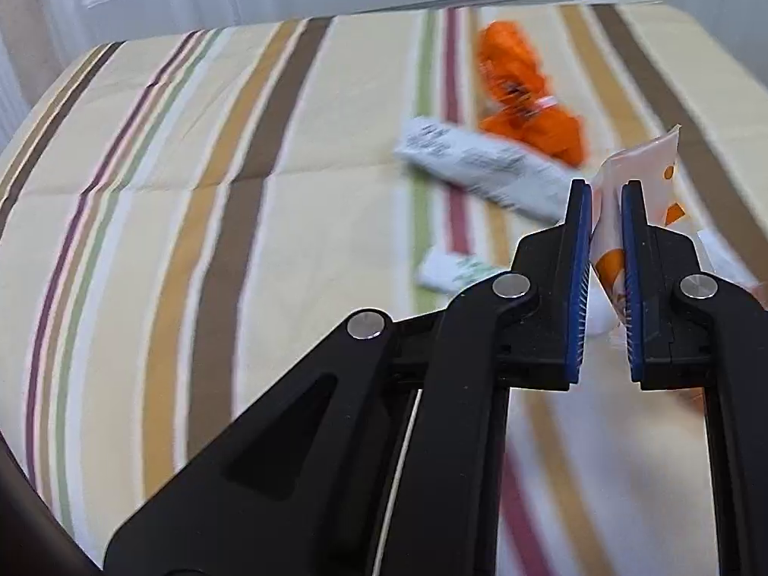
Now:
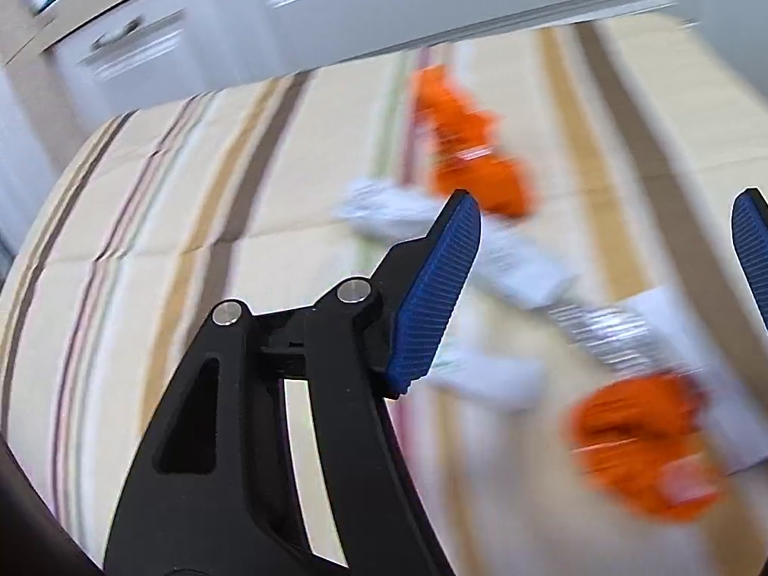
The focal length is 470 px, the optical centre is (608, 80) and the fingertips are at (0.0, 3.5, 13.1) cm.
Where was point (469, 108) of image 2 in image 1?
[537, 62]
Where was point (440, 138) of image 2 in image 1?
[504, 88]
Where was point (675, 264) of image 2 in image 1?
[712, 219]
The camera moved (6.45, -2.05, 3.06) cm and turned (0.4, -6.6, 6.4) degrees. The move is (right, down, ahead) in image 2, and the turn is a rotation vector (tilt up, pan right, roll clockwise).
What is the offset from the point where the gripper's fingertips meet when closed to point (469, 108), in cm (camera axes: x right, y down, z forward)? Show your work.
Same point in image 1: (537, 62)
Lens distortion: small
With the camera's turn undone = (537, 62) rotated by (-0.4, 6.6, -6.4) degrees = (590, 70)
Shift in x = 590 - 469 = 121 px
Pixels from centre = 590 - 608 = -18 px
Depth = (focal length · move right - pixels from centre · move ahead) / shift = (470 · 6.45 - (-18) · 3.06) / 121 = (3031.5 - (-55.08)) / 121 = 3086.58 / 121 = 25.5 cm
Right of the camera ≈ -7.8 cm
Down from the camera ≈ 1.5 cm
Offset = (right, down, depth) - fingertips = (-7.8, 1.5, 25.5) - (0.0, 3.5, 13.1) = (-7.8, -2.0, 12.4) cm
Between the fingers? no
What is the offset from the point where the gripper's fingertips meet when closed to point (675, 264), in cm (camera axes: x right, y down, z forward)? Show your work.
Same point in image 1: (712, 219)
Lens distortion: small
With the camera's turn undone = (712, 219) rotated by (-0.4, 6.6, -6.4) degrees = (787, 211)
Shift in x = 787 - 675 = 112 px
Pixels from centre = 787 - 608 = 179 px
Depth = (focal length · move right - pixels from centre · move ahead) / shift = (470 · 6.45 - 179 · 3.06) / 112 = (3031.5 - 547.74) / 112 = 2483.76 / 112 = 22.2 cm
Right of the camera ≈ 3.4 cm
Down from the camera ≈ 9.2 cm
Offset = (right, down, depth) - fingertips = (3.4, 9.2, 22.2) - (0.0, 3.5, 13.1) = (3.4, 5.7, 9.1) cm
Between the fingers? no
